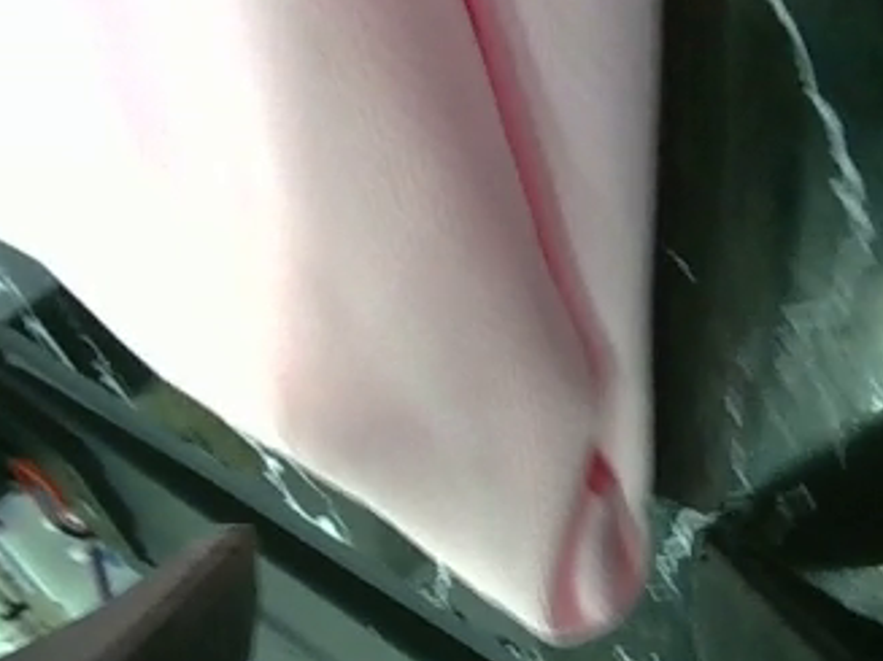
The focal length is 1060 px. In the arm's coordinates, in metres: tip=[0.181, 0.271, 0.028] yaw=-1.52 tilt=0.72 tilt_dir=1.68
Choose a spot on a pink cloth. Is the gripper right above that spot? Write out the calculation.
Pink cloth: pixel (276, 41)
Going straight down, the gripper lands at: (470, 553)
Error right in the image ≈ -0.018 m
Error up in the image ≈ 0.076 m
Image right, in the arm's axes = (cos(yaw), sin(yaw)) = (cos(-1.52), sin(-1.52)) = (0.051, -0.999)
Image up, in the arm's axes = (-sin(yaw), cos(yaw)) = (0.999, 0.051)
Move = error right × image right + error up × image up = -0.018 × (0.051, -0.999) + 0.076 × (0.999, 0.051) = (0.075, 0.022) m
Target = tip + move = (0.181, 0.271) + (0.075, 0.022) = (0.256, 0.293) m
Distance to move = √(0.075² + 0.022²) = 0.078 m
Lined up (within 0.02 m)? 0.078 ≥ 0.02, so no
